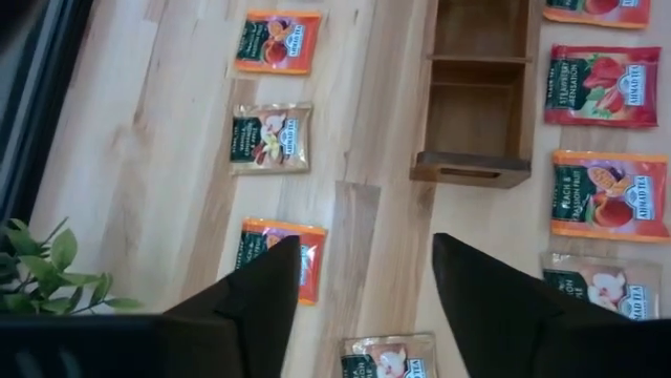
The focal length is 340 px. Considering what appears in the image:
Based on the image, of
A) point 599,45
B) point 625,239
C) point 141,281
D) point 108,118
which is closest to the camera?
point 625,239

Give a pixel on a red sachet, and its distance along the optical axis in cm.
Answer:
(309, 264), 28.5 cm

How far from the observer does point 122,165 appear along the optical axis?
338 mm

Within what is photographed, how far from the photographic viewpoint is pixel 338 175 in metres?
0.294

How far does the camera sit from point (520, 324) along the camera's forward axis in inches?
2.49

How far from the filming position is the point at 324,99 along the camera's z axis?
307 mm

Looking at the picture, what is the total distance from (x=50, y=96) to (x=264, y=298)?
42.3cm

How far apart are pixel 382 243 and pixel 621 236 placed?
0.567ft

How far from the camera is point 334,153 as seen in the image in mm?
297

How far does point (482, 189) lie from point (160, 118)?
309 mm

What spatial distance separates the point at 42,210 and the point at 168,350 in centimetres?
42.0

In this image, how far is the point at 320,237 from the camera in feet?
0.944

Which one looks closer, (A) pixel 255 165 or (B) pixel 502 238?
(B) pixel 502 238

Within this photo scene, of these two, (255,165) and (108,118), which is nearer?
(255,165)

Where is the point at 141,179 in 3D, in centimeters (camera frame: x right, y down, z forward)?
(-19.3, -1.3, 33.1)

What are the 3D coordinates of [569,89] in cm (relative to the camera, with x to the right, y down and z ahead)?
(18.2, -8.0, 26.4)

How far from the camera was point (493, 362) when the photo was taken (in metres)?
0.073

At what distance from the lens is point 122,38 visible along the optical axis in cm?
36.4
